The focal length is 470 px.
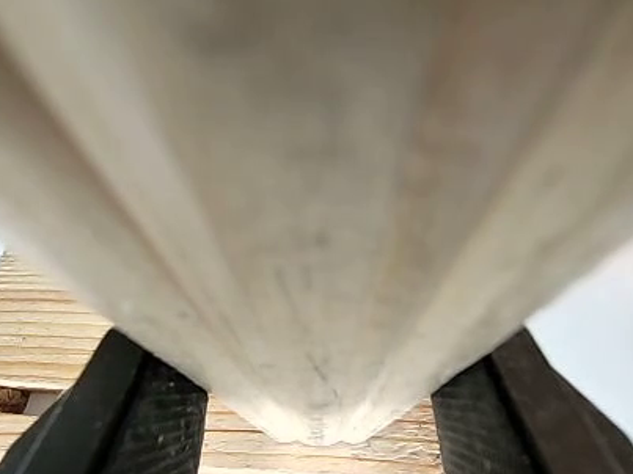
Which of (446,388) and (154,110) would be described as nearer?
(154,110)

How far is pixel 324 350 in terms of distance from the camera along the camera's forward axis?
0.064m

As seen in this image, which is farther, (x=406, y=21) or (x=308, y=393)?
(x=308, y=393)

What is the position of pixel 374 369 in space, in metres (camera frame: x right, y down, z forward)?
(0.008, 0.019, 0.068)

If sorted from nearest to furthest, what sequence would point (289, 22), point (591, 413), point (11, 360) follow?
point (289, 22), point (591, 413), point (11, 360)

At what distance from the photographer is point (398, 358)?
0.218ft

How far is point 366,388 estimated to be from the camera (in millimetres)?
73

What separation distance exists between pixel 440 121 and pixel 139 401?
0.166 ft

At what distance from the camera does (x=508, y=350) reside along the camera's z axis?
0.223ft

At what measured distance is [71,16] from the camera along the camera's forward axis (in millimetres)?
37

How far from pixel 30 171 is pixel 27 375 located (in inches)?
7.44

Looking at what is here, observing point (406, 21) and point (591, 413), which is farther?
point (591, 413)

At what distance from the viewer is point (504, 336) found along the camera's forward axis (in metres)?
0.067

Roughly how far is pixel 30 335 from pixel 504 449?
214 mm

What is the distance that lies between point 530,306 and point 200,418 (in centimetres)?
5.6

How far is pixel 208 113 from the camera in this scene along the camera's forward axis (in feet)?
0.134

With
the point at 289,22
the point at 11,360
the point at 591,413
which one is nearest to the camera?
the point at 289,22

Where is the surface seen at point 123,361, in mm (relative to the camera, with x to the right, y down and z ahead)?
(-27, 18, 66)

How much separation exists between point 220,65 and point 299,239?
1.9cm

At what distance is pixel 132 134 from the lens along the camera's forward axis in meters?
0.042

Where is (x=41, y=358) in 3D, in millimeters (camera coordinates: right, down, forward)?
(-119, 53, 201)

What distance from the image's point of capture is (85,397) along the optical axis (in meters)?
0.061

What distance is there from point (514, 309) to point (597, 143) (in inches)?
0.98
